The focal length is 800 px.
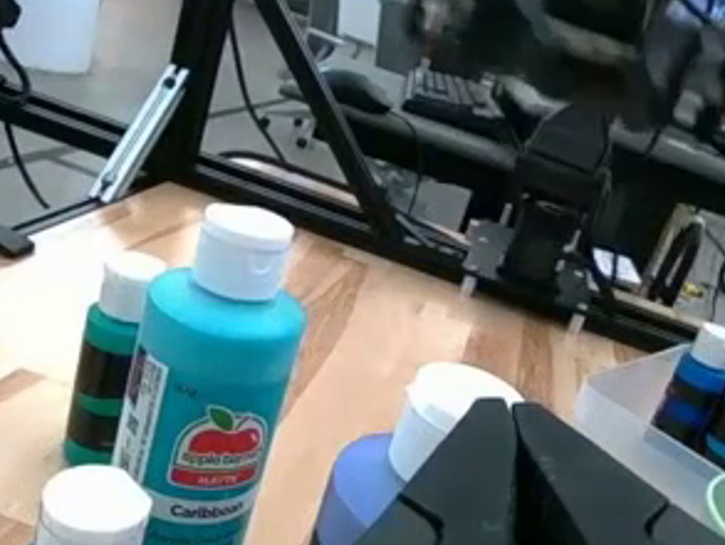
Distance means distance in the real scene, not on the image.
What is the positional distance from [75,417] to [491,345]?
1.187 ft

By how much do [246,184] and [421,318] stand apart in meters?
0.246

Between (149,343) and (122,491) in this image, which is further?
(149,343)

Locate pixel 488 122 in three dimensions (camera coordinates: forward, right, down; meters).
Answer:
(1.149, 0.183, -0.214)

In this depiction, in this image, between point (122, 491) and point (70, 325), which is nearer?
point (122, 491)

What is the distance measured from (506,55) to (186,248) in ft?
1.069

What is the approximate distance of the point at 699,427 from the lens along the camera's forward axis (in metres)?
0.513

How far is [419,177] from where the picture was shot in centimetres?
107.2

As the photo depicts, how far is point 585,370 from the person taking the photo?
0.658 meters

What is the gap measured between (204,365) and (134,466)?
46 millimetres

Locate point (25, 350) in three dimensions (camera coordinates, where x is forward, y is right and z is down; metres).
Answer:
(0.456, -0.182, 0.043)

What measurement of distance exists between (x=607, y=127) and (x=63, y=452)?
0.518 m

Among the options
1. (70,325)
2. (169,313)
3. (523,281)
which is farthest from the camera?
(523,281)

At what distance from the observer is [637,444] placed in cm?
48.0

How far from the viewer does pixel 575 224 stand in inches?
28.79

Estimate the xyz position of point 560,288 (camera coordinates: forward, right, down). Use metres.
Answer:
(0.749, 0.188, 0.015)

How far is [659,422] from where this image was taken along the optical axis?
52.5 cm

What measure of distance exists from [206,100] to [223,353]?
576 mm

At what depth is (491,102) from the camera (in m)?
1.151

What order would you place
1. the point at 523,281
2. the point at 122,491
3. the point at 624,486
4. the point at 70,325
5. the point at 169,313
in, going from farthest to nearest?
the point at 523,281 > the point at 70,325 > the point at 169,313 > the point at 122,491 > the point at 624,486

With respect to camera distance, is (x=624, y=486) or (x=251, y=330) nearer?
(x=624, y=486)

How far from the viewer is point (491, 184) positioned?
1.061 m

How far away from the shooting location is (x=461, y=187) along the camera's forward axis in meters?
1.076
